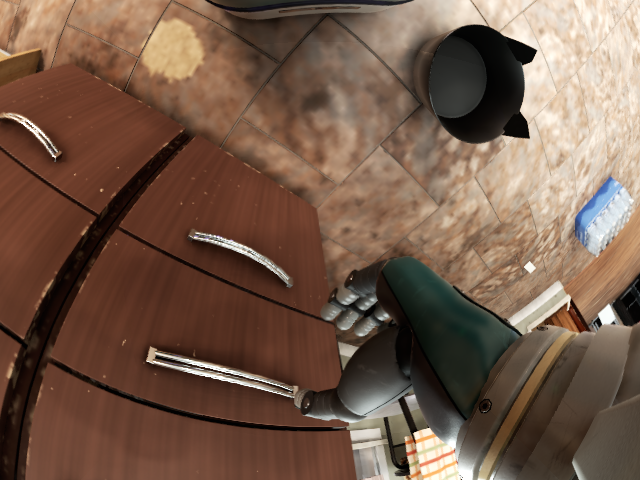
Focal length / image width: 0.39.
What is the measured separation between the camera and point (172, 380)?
18.2 cm

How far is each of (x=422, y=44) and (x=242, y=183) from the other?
1.683 feet

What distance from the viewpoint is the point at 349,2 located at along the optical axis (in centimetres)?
26.1

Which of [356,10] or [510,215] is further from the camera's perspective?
[510,215]

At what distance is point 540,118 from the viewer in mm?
524

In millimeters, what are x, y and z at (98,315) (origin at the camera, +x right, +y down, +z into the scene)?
(-207, 71, 164)

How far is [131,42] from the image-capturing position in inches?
13.00

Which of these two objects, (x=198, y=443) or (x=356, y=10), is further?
(x=356, y=10)

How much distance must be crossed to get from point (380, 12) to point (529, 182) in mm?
767

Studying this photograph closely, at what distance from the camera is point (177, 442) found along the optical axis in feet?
0.47

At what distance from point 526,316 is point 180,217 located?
2.12 metres

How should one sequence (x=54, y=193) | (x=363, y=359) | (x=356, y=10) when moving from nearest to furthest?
(x=363, y=359)
(x=54, y=193)
(x=356, y=10)

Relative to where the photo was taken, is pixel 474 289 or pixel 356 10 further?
pixel 474 289

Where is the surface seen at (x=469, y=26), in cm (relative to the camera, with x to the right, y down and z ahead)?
(28.7, -40.9, 29.9)

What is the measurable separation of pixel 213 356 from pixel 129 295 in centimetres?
10.9

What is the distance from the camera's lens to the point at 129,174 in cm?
28.7

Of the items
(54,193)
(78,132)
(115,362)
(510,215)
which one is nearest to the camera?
(115,362)

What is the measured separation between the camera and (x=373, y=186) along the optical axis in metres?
0.67

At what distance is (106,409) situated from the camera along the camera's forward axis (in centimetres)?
11.9

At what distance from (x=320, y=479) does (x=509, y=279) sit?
1.38 metres

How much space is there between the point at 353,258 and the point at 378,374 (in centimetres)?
76.6

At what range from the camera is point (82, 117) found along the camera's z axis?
258 millimetres

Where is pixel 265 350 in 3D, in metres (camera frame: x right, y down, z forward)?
(-0.066, 0.133, 0.280)
